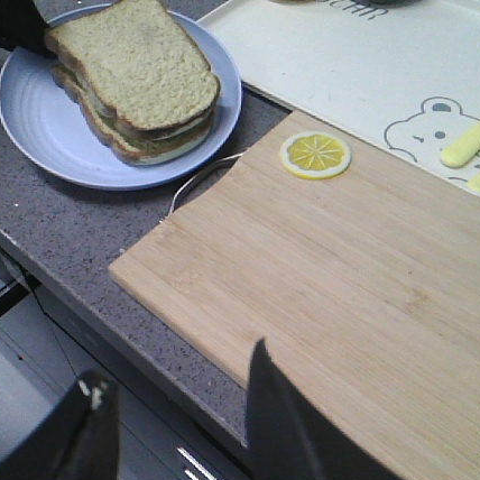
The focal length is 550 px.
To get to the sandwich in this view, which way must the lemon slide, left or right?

Left

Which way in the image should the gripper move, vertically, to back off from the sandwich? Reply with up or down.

Down

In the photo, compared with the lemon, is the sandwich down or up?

Up

